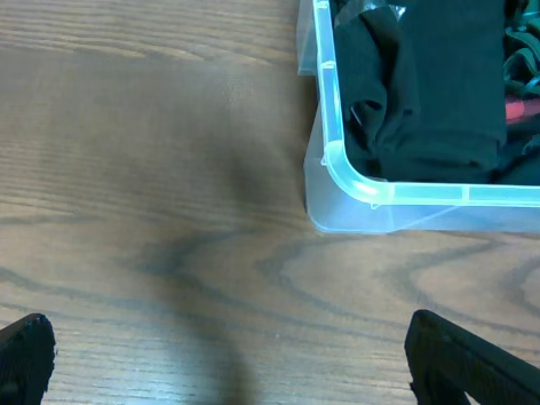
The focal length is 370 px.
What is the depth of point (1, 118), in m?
0.36
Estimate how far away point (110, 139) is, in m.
0.36
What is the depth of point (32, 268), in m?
0.31
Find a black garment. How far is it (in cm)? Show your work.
Location: (419, 63)
Edges: (341, 88), (504, 87)
Apparent size = sqrt((504 - 341)^2 + (88 - 87)^2) = 163 px
Actual size ≈ 10.3 cm
Distance = focal length * actual size / apparent size = 370 * 10.3 / 163 = 23.4 cm
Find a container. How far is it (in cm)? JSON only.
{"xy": [506, 205], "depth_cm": 20.8}
